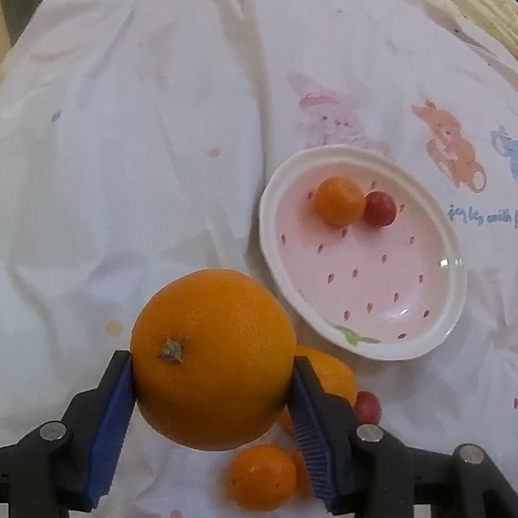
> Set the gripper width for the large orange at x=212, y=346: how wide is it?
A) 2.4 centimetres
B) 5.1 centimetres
B
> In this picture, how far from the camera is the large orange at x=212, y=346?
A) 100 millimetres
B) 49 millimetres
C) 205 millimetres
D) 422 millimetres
A
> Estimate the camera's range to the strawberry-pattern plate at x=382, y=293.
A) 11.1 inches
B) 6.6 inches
A
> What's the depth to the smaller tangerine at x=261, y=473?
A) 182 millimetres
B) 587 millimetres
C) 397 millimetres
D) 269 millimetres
A
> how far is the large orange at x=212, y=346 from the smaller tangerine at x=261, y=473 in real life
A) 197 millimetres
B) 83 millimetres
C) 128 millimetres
C
